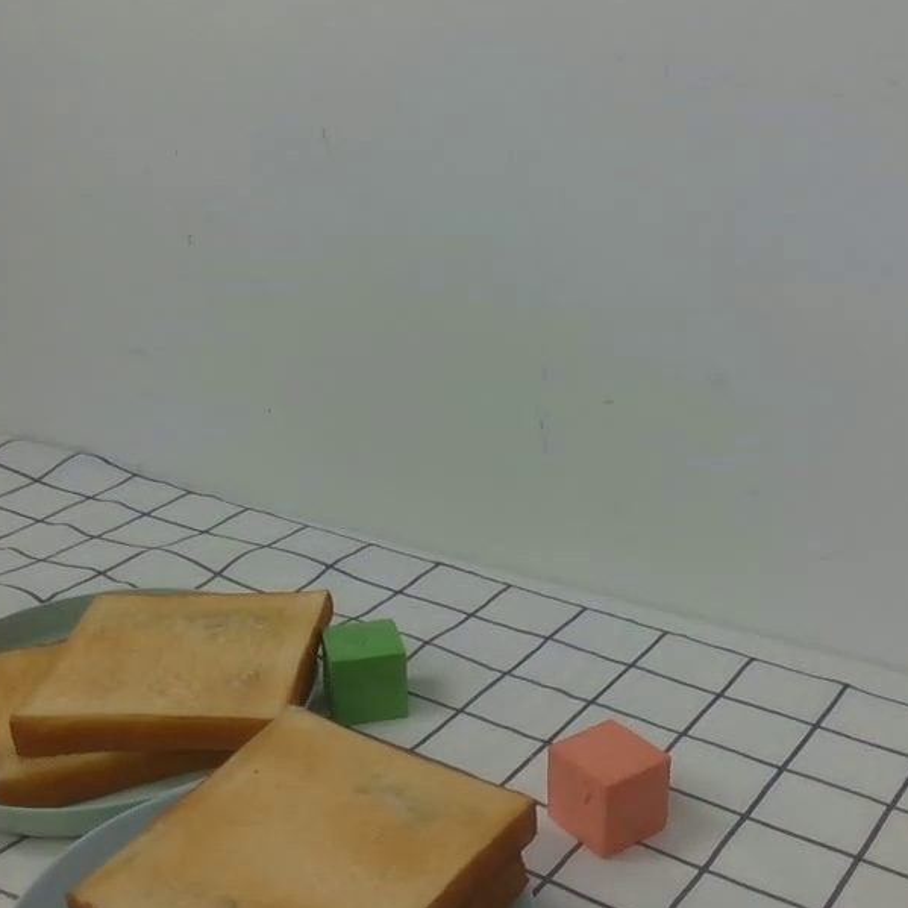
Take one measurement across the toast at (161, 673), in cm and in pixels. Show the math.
Real size ≈ 11.7 cm
Endpoints: (49, 675), (313, 671)
Size in the image = √((313 - 49)² + (675 - 671)²) = 264 px
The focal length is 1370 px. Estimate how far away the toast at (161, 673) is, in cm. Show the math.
Distance = focal length · real size / size in the image = 1370 · 11.7 / 264 = 60.7 cm
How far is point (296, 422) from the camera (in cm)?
81.5
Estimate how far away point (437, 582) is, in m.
0.761
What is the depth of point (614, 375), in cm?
69.3
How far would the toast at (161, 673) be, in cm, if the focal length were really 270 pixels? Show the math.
Distance = focal length · real size / size in the image = 270 · 11.7 / 264 = 12.0 cm
